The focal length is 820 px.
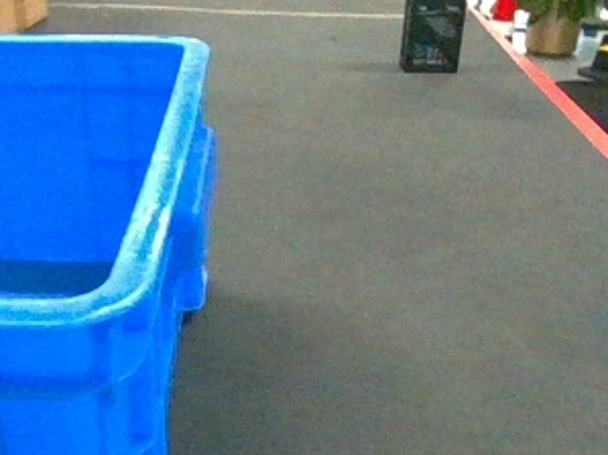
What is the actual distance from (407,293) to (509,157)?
13.00 inches

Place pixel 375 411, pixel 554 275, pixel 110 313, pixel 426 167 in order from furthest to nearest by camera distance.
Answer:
pixel 426 167 > pixel 554 275 > pixel 375 411 > pixel 110 313

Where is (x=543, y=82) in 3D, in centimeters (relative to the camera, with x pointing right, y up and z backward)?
(31.4, 18.9, -113.2)

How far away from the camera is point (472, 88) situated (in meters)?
1.09

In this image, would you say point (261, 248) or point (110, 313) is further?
point (261, 248)

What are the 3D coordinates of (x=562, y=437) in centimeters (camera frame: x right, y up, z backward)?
(14.4, -11.8, -45.9)

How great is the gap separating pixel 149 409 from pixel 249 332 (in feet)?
0.83

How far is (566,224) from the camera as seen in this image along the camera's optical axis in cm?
73.3

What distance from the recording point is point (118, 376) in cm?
25.3

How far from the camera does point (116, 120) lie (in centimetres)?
52.9

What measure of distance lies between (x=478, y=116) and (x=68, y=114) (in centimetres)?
58.7

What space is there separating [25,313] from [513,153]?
2.409 feet

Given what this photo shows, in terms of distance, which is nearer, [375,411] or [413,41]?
[375,411]

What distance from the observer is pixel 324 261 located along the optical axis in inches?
25.39

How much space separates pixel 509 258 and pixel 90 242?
1.079 ft

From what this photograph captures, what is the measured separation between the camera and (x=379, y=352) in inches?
20.73

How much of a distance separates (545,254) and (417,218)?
0.376 feet

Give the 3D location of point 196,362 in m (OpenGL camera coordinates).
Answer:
(-0.067, -0.085, -0.503)

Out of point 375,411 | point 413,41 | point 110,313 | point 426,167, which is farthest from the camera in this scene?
point 413,41

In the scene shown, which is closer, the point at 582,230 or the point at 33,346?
the point at 33,346

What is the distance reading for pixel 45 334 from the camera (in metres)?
0.24

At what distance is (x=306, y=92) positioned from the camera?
1.05 metres

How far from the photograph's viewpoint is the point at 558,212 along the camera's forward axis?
29.76 inches
